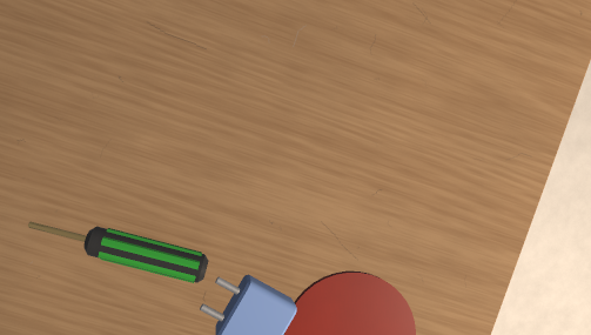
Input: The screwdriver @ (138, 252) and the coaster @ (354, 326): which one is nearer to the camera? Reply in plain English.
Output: The screwdriver is closer to the camera.
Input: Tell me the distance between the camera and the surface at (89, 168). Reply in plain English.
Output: Roughly 23.1 centimetres from the viewpoint.
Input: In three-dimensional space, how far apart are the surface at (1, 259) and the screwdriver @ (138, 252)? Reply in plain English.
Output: Around 8.8 centimetres.
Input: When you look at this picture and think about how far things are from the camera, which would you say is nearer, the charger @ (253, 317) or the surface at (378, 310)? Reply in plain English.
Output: The charger @ (253, 317) is in front.
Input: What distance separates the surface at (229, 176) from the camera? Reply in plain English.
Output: It's 24.9 centimetres away.
